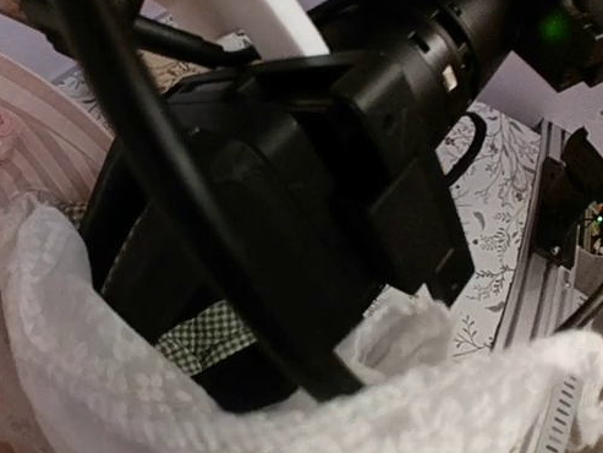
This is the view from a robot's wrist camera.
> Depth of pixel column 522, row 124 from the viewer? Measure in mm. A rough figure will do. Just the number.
681
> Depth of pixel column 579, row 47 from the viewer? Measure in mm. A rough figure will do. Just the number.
120
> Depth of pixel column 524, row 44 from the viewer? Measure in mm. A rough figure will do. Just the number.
140
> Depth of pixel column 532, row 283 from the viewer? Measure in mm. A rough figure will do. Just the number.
453
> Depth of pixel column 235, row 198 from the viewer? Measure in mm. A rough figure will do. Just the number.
64
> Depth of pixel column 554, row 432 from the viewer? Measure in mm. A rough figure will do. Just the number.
348
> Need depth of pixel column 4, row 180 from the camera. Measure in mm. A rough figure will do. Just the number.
138
